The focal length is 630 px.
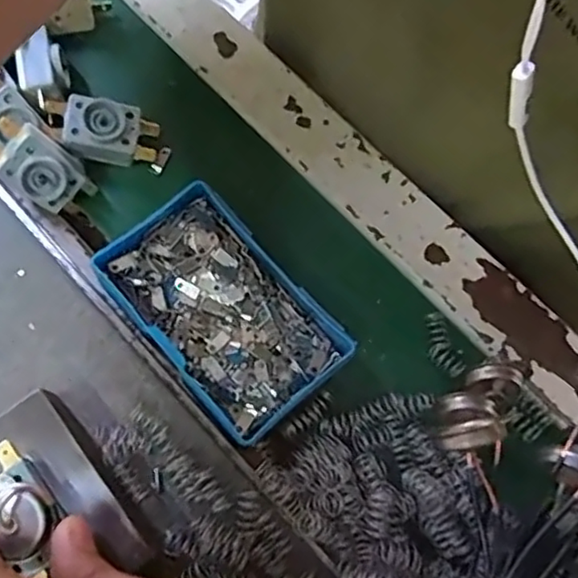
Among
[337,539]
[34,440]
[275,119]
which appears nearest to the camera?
[34,440]

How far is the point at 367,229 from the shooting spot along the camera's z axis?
33.5 centimetres

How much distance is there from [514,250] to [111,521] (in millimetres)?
237

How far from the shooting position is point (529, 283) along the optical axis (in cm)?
34.7

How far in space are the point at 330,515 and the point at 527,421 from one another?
114 mm

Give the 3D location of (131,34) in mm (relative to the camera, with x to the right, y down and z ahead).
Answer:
(-91, -146, 358)

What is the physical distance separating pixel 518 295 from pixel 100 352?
0.686ft

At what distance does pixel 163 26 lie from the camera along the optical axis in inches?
14.06

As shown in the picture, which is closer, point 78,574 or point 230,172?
point 78,574

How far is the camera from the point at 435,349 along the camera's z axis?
318mm

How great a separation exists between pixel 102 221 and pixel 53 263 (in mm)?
51

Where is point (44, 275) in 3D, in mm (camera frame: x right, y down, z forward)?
(-115, -6, 284)

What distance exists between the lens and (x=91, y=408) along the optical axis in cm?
26.8

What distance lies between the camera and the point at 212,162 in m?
0.35

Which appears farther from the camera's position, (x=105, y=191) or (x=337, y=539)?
(x=105, y=191)

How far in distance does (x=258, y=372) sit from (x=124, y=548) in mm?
103

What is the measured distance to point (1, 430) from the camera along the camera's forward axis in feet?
0.79

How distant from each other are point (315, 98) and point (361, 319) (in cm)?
12.5

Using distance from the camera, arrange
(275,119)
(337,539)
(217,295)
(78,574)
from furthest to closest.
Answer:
1. (275,119)
2. (217,295)
3. (337,539)
4. (78,574)

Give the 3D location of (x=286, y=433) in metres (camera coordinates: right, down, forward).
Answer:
(-0.001, 0.068, 0.295)

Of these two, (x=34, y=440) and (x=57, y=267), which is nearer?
(x=34, y=440)

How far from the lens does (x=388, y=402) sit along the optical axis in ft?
1.00

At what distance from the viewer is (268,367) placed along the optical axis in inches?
11.87
